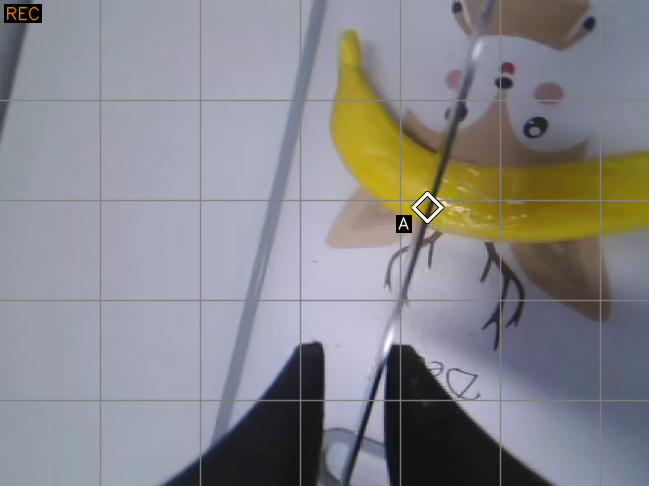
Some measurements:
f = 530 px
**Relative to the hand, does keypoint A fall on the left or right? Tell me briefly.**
Right, that's it.

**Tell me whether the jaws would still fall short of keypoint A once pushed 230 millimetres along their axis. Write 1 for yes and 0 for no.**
0

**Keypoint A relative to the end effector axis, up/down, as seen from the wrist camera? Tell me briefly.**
Jog 5 millimetres up.

